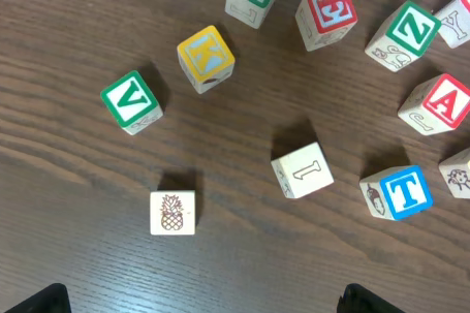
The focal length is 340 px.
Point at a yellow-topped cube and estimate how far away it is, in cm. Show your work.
Pixel: (207, 60)
Edges: (192, 37), (220, 81)
Apparent size = sqrt((220 - 192)**2 + (81 - 37)**2) = 52 px
True size ~ 3.6 cm
Distance = focal length * true size / apparent size = 340 * 3.6 / 52 = 23.5 cm
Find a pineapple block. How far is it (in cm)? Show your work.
Pixel: (173, 202)
Edges: (172, 191), (172, 235)
Apparent size = 235 - 191 = 44 px
True size ~ 2.9 cm
Distance = focal length * true size / apparent size = 340 * 2.9 / 44 = 22.4 cm
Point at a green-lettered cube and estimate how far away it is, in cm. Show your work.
Pixel: (129, 98)
Edges: (117, 81), (147, 126)
Apparent size = sqrt((147 - 117)**2 + (126 - 81)**2) = 54 px
True size ~ 3.7 cm
Distance = focal length * true size / apparent size = 340 * 3.7 / 54 = 23.3 cm
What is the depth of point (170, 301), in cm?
25.9
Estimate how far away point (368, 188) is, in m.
0.248
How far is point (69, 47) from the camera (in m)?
0.260
